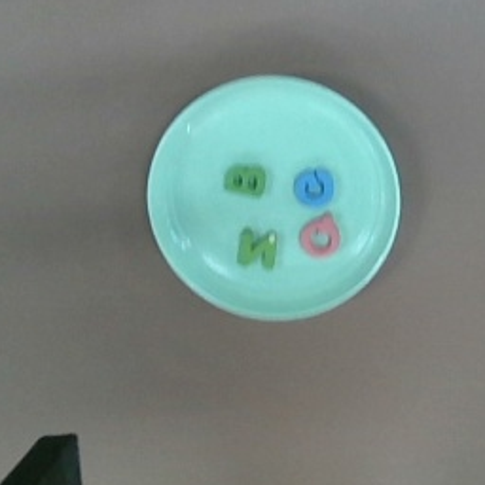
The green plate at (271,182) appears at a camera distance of 59 cm.
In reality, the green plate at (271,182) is 20 cm wide.
